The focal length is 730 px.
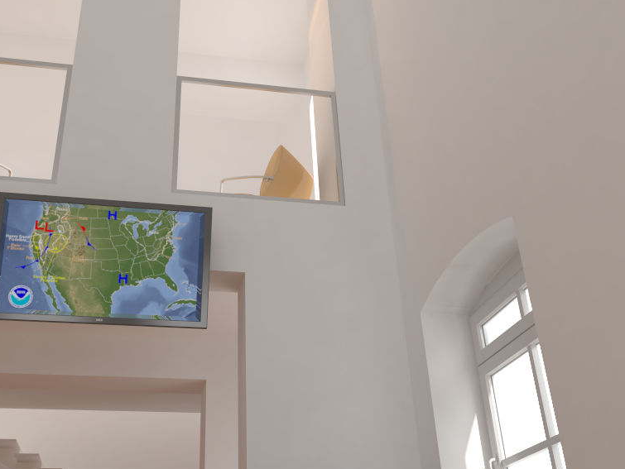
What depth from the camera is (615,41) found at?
10.0ft

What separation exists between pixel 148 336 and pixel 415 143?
3475mm

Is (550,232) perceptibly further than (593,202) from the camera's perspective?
Yes

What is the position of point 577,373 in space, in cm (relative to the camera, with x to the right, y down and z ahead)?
(111, 59, 317)

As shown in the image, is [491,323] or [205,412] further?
[205,412]

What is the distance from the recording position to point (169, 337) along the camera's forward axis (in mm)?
7218

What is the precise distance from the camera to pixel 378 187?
5.70m

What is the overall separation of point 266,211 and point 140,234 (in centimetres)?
99

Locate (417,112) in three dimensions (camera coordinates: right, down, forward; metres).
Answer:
(0.74, -0.86, 5.19)

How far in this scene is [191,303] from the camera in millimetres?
4773

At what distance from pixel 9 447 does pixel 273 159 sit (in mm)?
6204

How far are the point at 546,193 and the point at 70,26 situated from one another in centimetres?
658

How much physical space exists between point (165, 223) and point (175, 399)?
482 centimetres

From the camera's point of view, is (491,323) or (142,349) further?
(142,349)

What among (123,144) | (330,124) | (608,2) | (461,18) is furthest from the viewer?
(330,124)

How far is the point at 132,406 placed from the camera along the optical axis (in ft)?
30.6

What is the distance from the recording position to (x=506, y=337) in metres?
4.44

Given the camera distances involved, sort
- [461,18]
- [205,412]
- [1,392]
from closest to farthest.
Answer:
[461,18]
[205,412]
[1,392]

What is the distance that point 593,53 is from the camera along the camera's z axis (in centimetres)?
319

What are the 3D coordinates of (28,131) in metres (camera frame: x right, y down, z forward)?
(-2.07, -0.75, 5.23)

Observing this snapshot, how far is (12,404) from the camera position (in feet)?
29.5

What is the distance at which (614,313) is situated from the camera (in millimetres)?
2956

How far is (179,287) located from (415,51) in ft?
7.78
